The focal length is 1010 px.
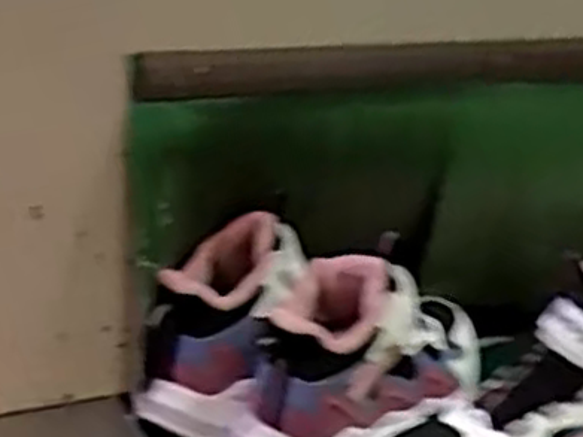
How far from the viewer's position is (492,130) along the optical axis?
74.9 cm

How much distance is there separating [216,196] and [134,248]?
0.248 feet

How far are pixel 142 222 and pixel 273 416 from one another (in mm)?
149

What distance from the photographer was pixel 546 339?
25.50 inches

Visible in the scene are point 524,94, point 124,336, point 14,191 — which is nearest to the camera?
point 14,191

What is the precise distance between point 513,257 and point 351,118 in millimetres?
218

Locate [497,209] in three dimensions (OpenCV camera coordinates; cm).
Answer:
(15.6, -0.6, 79.4)

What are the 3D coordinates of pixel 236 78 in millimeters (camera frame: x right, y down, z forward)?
(-36, -90, 650)

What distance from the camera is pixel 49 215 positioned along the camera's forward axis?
0.611 meters

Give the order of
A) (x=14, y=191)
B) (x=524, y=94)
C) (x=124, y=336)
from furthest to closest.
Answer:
(x=524, y=94) → (x=124, y=336) → (x=14, y=191)

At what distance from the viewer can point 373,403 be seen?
668mm

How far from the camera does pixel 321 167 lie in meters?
0.702

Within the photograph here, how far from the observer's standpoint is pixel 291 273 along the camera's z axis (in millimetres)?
683

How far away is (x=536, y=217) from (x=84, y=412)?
382 mm

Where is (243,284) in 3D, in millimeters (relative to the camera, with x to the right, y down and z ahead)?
(-32, 44, 680)

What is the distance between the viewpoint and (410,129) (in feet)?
2.361

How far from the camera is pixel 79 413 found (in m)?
0.666

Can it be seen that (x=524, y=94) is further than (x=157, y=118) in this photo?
Yes

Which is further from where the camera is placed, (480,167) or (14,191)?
(480,167)

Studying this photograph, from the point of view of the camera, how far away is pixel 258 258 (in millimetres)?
683

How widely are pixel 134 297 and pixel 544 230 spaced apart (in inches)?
13.67

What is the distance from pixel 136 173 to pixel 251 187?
0.088 metres

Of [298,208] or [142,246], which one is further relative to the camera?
[298,208]
